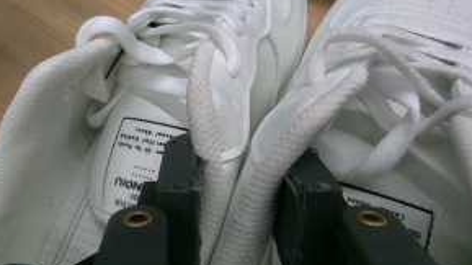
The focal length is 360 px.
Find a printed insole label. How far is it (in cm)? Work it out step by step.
Location: (144, 134)
Edges: (105, 203), (157, 122)
Span in the image = √((157 - 105)² + (203 - 122)²) = 96 px
True span ≈ 3.4 cm
Depth = focal length · true span / span in the image = 360 · 3.4 / 96 = 12.8 cm
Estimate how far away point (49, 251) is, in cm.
12.7
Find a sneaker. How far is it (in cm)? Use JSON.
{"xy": [165, 74], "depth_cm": 13.5}
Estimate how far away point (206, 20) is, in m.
0.14
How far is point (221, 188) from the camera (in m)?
0.10
